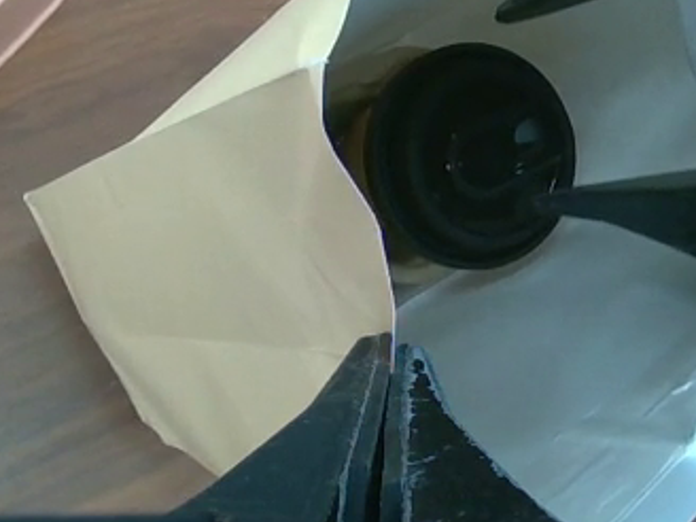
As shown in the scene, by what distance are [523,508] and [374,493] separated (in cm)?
1.6

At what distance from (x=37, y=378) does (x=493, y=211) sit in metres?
0.220

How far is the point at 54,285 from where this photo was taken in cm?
39.7

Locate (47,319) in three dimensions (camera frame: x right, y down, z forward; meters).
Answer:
(-0.135, 0.026, 0.393)

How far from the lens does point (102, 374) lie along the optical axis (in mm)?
393

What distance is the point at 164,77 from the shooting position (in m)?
0.437

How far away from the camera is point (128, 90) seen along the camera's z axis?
1.411ft

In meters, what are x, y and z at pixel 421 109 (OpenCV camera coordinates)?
(0.026, -0.054, 0.290)

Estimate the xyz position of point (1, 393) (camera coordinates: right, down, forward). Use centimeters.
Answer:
(-15.0, 5.7, 38.1)

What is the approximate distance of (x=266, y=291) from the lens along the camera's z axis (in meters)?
0.185

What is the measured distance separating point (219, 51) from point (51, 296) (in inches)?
6.06

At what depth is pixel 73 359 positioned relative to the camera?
1.284 feet

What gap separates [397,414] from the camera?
0.349 ft

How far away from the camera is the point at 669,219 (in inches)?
8.40

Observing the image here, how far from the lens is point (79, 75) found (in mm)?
426
